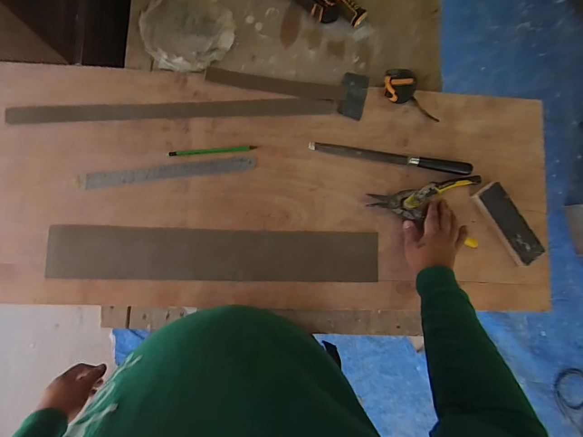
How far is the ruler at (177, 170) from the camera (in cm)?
56.7
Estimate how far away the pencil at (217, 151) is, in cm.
57.5
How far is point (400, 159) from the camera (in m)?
0.586
